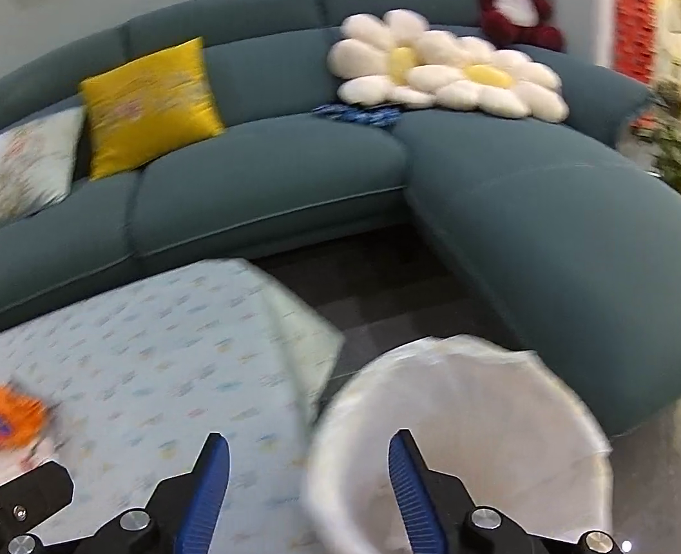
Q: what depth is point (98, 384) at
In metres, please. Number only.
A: 0.392
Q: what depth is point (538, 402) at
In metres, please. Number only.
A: 0.343
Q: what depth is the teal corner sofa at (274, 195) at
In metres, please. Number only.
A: 0.911
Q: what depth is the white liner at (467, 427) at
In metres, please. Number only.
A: 0.413
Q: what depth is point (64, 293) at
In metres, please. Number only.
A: 0.821
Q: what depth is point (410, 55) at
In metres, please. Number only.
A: 1.293
